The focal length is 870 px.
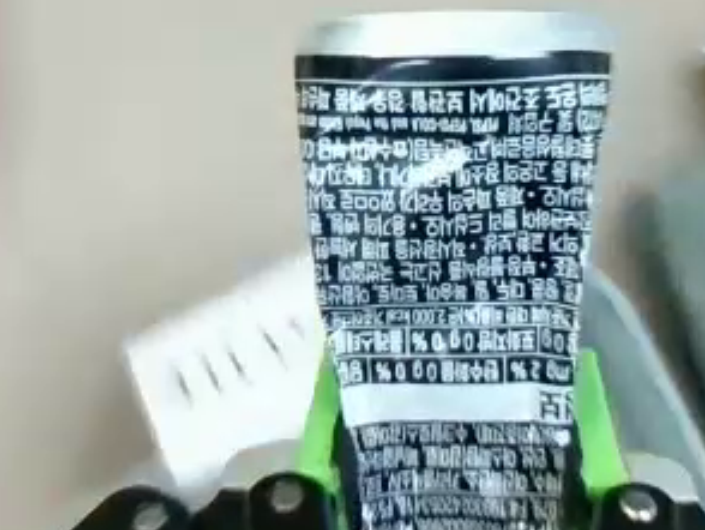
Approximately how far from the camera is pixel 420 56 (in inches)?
4.22

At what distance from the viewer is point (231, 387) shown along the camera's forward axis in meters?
0.361

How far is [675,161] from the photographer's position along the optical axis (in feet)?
1.584

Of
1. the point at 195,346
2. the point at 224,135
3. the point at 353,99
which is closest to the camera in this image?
the point at 353,99

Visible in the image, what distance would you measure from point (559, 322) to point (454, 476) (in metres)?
0.028

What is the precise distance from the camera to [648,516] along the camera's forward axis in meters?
0.107

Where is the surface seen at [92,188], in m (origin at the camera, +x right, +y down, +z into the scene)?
(-0.127, -0.036, 0.410)

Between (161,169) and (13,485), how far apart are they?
0.173 meters

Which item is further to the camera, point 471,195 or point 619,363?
point 619,363

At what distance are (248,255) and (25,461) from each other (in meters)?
0.151

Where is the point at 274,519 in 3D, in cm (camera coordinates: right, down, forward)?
(-1.0, 3.3, 10.9)

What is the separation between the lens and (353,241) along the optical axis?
4.59 inches

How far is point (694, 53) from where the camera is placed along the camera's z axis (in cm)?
48.8

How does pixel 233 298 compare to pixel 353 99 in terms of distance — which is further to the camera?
pixel 233 298

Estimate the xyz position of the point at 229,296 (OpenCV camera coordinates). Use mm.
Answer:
(-59, 15, 416)

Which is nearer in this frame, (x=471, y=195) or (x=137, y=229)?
(x=471, y=195)

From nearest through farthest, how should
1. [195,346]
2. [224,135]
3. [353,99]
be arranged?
1. [353,99]
2. [195,346]
3. [224,135]

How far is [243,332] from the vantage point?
388 mm

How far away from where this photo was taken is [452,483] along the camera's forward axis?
0.126 m

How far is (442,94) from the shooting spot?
0.109 m

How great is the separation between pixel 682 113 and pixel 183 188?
29.1 centimetres

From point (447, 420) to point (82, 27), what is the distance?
0.351 metres

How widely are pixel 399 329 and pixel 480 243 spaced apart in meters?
0.017
